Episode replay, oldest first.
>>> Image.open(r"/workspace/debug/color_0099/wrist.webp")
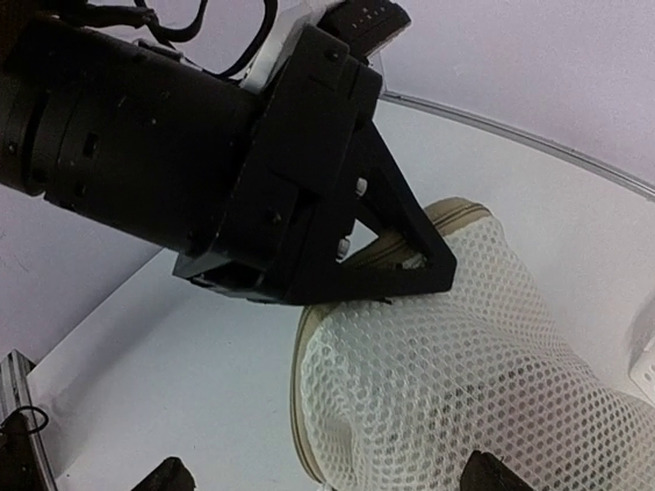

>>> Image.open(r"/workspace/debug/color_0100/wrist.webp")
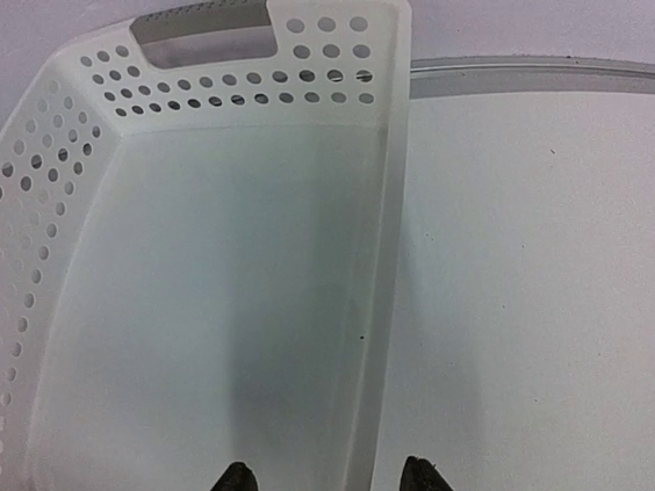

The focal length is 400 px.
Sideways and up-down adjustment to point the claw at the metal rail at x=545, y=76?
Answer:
15.3 cm to the right, 11.7 cm up.
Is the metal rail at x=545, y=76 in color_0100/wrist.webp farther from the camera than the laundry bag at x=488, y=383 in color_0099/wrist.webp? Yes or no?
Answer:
Yes.
